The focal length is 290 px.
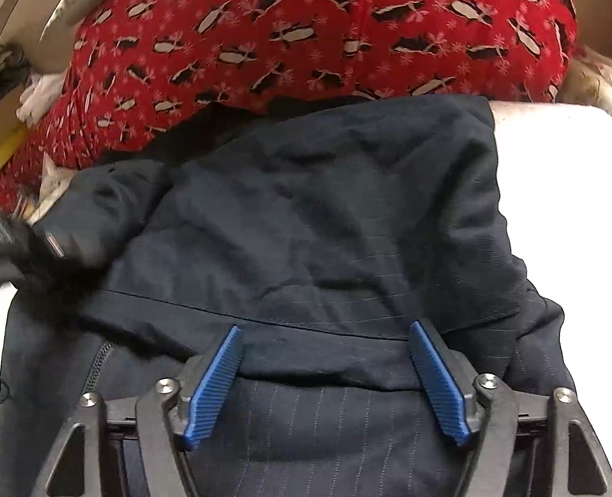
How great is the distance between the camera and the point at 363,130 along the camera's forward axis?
15.9 centimetres

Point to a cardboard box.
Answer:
[3,117]

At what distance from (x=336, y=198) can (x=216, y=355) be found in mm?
100

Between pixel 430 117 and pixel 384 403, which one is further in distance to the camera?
pixel 430 117

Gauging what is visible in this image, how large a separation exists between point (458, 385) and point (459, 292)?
4.4cm

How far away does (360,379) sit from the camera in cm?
10.5

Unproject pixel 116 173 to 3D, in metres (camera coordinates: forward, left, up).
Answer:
(0.198, 0.158, 0.061)

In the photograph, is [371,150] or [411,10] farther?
[411,10]

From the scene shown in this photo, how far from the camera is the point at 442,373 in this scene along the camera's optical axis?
77 mm

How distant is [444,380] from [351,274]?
69 millimetres

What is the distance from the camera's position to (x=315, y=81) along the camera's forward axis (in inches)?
12.67

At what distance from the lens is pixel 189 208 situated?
0.598 feet

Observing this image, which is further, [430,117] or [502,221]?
[430,117]

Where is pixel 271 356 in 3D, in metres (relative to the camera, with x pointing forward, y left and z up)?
(0.117, 0.015, -0.046)

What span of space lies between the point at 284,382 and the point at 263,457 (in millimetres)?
34

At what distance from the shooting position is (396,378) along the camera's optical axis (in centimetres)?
10.2

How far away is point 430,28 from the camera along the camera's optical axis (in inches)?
9.30

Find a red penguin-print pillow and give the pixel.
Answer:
(318, 14)

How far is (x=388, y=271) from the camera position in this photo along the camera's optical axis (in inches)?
5.10
